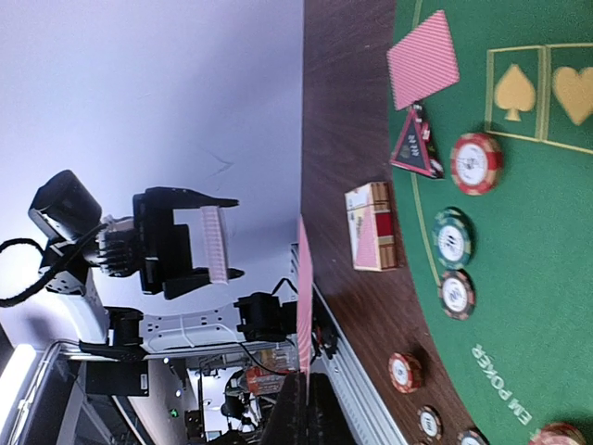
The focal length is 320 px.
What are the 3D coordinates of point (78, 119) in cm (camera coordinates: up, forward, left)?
(21.8, 53.6, 48.0)

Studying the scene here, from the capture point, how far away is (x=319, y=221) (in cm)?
55.2

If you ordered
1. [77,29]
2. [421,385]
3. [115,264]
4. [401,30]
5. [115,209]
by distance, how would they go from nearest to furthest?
[115,264] → [401,30] → [421,385] → [77,29] → [115,209]

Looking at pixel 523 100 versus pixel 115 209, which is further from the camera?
pixel 115 209

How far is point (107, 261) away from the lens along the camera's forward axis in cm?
19.9

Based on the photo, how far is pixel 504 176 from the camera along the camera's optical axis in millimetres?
166

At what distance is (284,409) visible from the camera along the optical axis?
0.232 ft

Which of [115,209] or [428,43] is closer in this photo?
[428,43]

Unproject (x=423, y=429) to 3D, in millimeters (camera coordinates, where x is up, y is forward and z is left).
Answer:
(-212, 253, -124)

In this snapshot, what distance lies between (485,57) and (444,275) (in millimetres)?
165

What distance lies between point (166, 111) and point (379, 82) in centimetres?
46.0

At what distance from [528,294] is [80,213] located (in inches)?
15.03

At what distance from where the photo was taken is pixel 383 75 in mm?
295

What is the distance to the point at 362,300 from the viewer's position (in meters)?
0.399

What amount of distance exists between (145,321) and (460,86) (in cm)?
58.3

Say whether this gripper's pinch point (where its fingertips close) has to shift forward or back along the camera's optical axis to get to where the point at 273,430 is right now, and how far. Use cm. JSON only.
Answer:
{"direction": "back", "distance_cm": 3.0}

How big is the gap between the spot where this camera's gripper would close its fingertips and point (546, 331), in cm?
14.8

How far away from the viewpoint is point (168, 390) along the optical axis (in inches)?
163.27

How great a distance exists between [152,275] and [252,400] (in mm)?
3547

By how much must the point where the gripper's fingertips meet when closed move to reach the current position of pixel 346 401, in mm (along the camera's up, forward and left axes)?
(-249, 371, -74)

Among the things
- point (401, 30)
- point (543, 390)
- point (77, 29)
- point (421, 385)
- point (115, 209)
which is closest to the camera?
point (543, 390)

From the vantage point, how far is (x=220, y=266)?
24.1cm

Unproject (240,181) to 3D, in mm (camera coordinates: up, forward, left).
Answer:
(85, 677, 133)

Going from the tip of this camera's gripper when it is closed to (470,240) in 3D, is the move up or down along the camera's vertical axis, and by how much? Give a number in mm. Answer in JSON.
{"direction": "up", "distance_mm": 40}

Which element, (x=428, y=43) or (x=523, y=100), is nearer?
(x=523, y=100)

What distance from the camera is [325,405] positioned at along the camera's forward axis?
0.234 ft

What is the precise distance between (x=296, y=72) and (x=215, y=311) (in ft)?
1.609
